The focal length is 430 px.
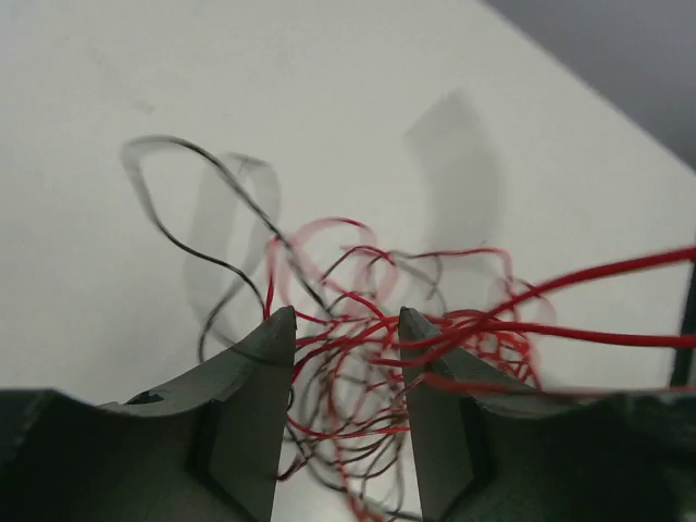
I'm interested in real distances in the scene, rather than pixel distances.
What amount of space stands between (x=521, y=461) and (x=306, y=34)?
0.345 meters

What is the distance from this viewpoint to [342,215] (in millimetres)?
285

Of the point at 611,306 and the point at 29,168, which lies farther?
the point at 611,306

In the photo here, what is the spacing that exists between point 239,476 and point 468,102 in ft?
1.144

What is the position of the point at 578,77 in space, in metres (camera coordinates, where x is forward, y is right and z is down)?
(0.450, 0.243, -0.203)

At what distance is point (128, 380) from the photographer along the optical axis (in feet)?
0.710

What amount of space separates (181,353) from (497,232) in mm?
234

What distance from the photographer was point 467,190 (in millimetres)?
325

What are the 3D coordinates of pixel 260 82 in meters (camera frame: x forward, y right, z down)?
(0.298, -0.063, -0.130)

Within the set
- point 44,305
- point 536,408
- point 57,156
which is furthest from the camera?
point 57,156

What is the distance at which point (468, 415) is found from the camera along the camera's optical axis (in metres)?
0.065

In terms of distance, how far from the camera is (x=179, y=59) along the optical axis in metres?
0.284

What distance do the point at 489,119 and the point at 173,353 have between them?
30.1 cm

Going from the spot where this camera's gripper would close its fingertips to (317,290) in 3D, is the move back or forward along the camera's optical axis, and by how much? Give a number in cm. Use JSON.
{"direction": "forward", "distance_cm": 11.4}

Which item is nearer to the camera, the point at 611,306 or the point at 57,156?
the point at 57,156

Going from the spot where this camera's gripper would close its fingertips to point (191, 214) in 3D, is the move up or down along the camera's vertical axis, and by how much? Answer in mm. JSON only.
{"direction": "up", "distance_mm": 49}

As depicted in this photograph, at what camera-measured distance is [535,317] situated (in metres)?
0.307

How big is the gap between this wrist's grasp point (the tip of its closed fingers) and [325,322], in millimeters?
111

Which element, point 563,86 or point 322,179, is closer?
point 322,179

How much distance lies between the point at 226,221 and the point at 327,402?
123 millimetres

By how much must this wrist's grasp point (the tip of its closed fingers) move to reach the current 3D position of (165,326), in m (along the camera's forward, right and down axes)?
(0.081, -0.098, 0.015)

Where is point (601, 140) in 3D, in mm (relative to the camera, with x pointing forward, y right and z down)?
(394, 234, -118)

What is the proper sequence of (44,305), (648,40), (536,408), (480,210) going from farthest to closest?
(648,40) > (480,210) > (44,305) > (536,408)

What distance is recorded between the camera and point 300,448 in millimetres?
231

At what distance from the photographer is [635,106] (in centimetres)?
44.5

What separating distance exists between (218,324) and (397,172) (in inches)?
6.47

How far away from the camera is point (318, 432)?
0.777 ft
